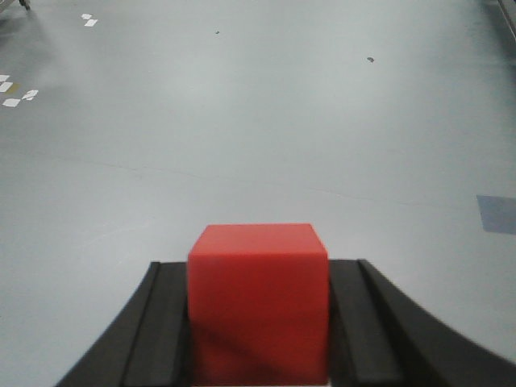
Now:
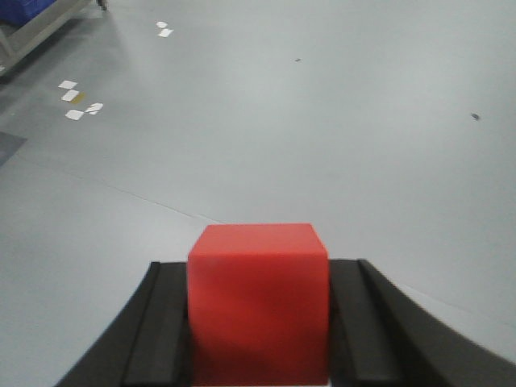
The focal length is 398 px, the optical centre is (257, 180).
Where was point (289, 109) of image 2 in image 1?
[224, 80]
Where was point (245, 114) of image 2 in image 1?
[183, 88]
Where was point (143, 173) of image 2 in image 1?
[90, 151]
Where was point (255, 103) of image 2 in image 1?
[191, 78]
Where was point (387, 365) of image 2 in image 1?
on the gripper
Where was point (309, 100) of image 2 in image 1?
[241, 70]
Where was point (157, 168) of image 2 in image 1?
[103, 144]
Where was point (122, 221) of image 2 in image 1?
[74, 195]
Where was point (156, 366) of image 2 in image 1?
on the gripper
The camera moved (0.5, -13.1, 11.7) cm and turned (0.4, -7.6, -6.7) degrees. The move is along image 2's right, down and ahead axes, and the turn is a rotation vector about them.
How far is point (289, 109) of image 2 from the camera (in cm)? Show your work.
In image 1: (224, 80)
Lens distortion: small
With the camera's turn undone = (224, 80) rotated by (-0.4, 7.6, 6.7) degrees = (288, 83)
Parallax in y = 83 − 109 = -26 px
Pixels from centre = 83 − 180 = -97 px
Depth = (focal length × move down − pixels from centre × move ahead) / parallax = (398 × (-13.1) − (-97) × 11.7) / (-26) = (-5213.8 − (-1134.9)) / (-26) = -4078.9 / (-26) = 156.9 cm
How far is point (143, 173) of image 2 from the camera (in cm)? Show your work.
In image 1: (90, 151)
Lens distortion: small
With the camera's turn undone = (90, 151) rotated by (-0.4, 7.6, 6.7) degrees = (153, 140)
Parallax in y = 140 − 173 = -33 px
Pixels from centre = 140 − 180 = -40 px
Depth = (focal length × move down − pixels from centre × move ahead) / parallax = (398 × (-13.1) − (-40) × 11.7) / (-33) = (-5213.8 − (-468)) / (-33) = -4745.8 / (-33) = 143.8 cm
